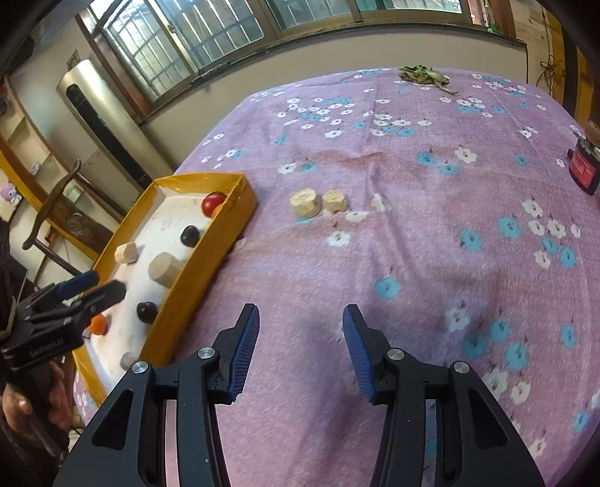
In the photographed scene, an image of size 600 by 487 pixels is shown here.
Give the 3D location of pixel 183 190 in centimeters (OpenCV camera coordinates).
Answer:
(-18.3, -9.5, 32.9)

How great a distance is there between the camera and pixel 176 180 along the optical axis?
0.314 metres

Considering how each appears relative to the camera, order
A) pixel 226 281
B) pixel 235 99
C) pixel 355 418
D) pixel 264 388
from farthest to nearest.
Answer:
pixel 235 99 > pixel 226 281 > pixel 264 388 > pixel 355 418

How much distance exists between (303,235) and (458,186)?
0.527 feet

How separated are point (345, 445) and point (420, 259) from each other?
0.143m

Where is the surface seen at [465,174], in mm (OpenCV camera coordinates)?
(172, -78, 182)

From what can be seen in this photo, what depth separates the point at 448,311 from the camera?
130 mm

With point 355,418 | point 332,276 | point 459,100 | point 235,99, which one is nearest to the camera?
point 355,418

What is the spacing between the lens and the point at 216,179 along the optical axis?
272 mm

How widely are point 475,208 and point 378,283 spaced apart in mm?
118

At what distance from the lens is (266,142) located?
35.5 centimetres

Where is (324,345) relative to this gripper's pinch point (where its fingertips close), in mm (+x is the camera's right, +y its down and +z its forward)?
(17, 31, 22)

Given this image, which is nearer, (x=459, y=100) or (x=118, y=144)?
(x=459, y=100)

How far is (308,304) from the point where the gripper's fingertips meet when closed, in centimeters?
4.5

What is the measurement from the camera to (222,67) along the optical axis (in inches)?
39.80

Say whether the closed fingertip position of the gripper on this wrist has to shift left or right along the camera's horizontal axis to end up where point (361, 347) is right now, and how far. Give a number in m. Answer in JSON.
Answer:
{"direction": "right", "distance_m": 0.024}

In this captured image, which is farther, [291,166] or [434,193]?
[291,166]

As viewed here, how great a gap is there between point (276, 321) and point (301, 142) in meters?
0.251

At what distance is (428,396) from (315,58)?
52.42 inches

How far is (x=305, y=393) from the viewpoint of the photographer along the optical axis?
0.447ft

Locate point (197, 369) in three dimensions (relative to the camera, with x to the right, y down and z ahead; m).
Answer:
(-0.035, 0.042, 0.067)

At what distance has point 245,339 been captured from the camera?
9.0 cm

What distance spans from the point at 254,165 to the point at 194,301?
0.215 m

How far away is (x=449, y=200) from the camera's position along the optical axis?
0.571 feet

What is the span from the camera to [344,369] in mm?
137

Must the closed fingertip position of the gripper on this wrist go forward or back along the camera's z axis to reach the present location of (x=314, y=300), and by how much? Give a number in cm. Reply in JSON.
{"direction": "forward", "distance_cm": 4.4}

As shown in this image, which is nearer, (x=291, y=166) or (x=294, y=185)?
(x=294, y=185)
